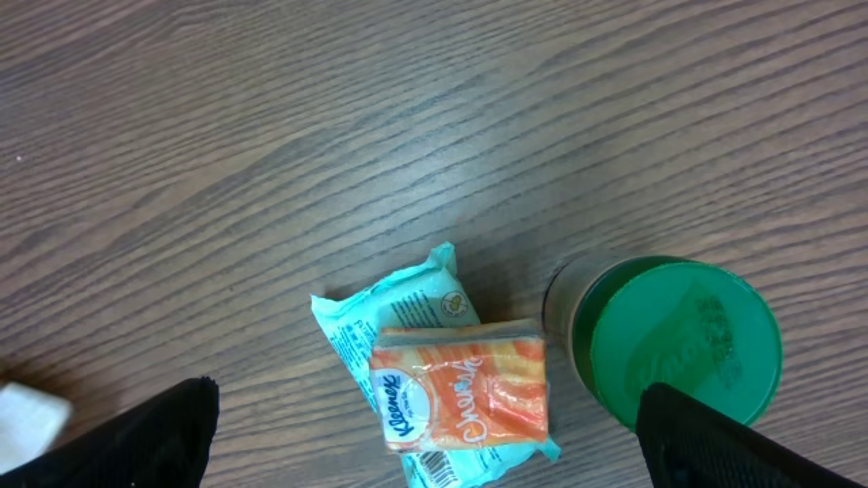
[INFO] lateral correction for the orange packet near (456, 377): Right
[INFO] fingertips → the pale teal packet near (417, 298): 11 centimetres
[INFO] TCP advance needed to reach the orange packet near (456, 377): 7 centimetres
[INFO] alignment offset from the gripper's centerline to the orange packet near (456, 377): Right 1 centimetre, down 6 centimetres
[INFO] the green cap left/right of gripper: Right
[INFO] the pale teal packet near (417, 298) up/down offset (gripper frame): Down 4 centimetres
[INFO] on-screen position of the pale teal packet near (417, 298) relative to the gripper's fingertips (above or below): Above
